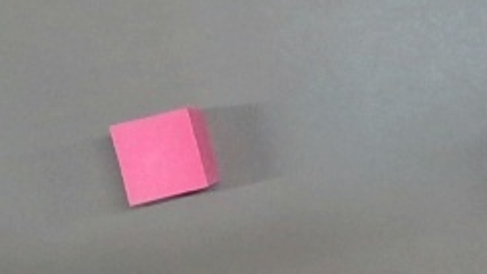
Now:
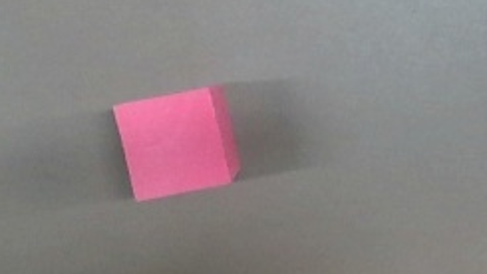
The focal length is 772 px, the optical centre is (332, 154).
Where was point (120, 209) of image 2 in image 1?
[118, 218]
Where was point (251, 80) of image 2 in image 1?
[226, 105]
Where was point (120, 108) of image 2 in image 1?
[115, 128]
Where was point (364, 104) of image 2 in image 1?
[322, 121]
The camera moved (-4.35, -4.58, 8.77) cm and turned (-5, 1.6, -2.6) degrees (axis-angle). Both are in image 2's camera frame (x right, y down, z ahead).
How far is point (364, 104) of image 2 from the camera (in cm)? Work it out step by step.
In image 1: (322, 121)
Lens distortion: small
Corrected for the turn = (322, 121) rotated by (5, -1.6, 2.6) degrees = (303, 52)
Shift in x = 303 - 364 = -61 px
Pixels from centre = 303 - 332 = -29 px
Depth = (focal length · move right - pixels from centre · move ahead) / shift = (772 · (-4.35) - (-29) · 8.77) / (-61) = (-3358.2 - (-254.33)) / (-61) = -3103.87 / (-61) = 50.9 cm
